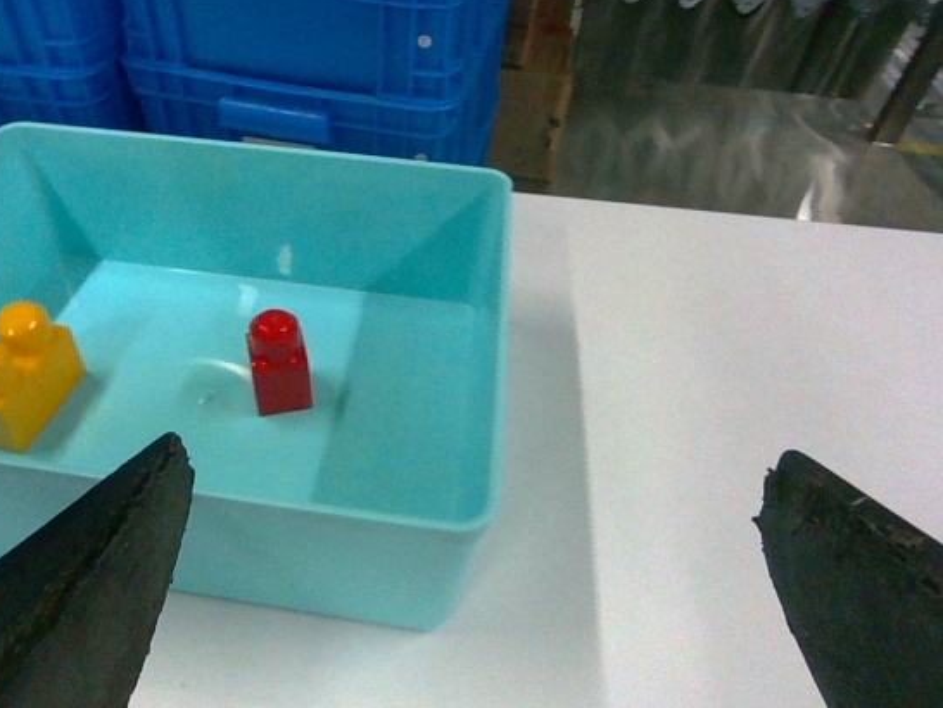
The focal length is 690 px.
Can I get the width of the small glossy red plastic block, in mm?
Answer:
roughly 29mm
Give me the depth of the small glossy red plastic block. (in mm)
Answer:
roughly 361mm
